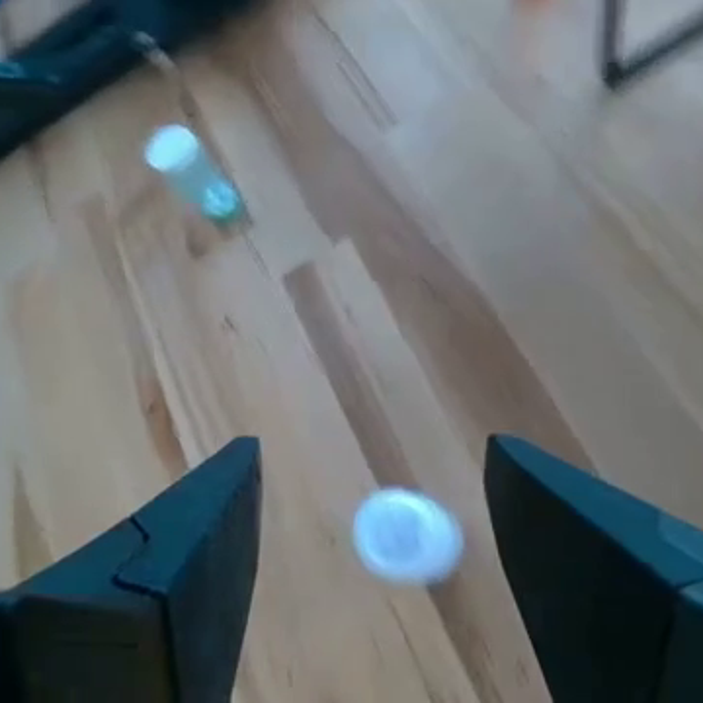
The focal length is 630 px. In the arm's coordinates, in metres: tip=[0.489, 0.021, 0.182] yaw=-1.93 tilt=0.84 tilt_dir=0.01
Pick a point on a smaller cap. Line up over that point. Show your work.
Smaller cap: pixel (409, 534)
Going straight down, the gripper lands at: (510, 558)
Offset right in the image ~ -0.028 m
Offset up in the image ~ 0.003 m
Image right, in the arm's axes = (cos(yaw), sin(yaw)) = (cos(-1.93), sin(-1.93)) = (-0.352, -0.936)
Image up, in the arm's axes = (-sin(yaw), cos(yaw)) = (0.936, -0.352)
Move = offset right * image right + offset up * image up = -0.028 * (-0.352, -0.936) + 0.003 * (0.936, -0.352) = (0.013, 0.025) m
Goal = tip + move = (0.489, 0.021) + (0.013, 0.025) = (0.502, 0.046) m
Length of the move = sqrt(0.013**2 + 0.025**2) = 0.028 m
Lined up before moving (within 0.02 m)? 0.028 >= 0.02, so no
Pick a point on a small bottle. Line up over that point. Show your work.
Small bottle: pixel (178, 157)
Going straight down, the gripper lands at: (510, 558)
Offset right in the image ~ -0.137 m
Offset up in the image ~ 0.197 m
Image right, in the arm's axes = (cos(yaw), sin(yaw)) = (cos(-1.93), sin(-1.93)) = (-0.352, -0.936)
Image up, in the arm's axes = (-sin(yaw), cos(yaw)) = (0.936, -0.352)
Move = offset right * image right + offset up * image up = -0.137 * (-0.352, -0.936) + 0.197 * (0.936, -0.352) = (0.233, 0.059) m
Goal = tip + move = (0.489, 0.021) + (0.233, 0.059) = (0.722, 0.080) m
Length of the move = sqrt(0.233**2 + 0.059**2) = 0.240 m
Lined up before moving (within 0.02 m)? 0.240 >= 0.02, so no
